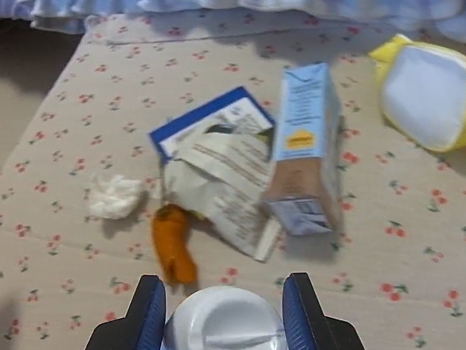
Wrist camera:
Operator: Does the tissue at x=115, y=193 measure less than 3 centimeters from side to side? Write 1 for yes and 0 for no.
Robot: 0
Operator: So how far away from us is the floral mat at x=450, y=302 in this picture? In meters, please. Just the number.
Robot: 0.218
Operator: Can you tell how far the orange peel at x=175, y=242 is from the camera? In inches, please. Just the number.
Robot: 10.8
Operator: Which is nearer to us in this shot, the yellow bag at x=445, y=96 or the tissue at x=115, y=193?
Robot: yellow bag
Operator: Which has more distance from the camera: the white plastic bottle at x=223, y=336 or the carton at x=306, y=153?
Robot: carton
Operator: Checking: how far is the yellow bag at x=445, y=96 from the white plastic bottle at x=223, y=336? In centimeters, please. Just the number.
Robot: 24.1
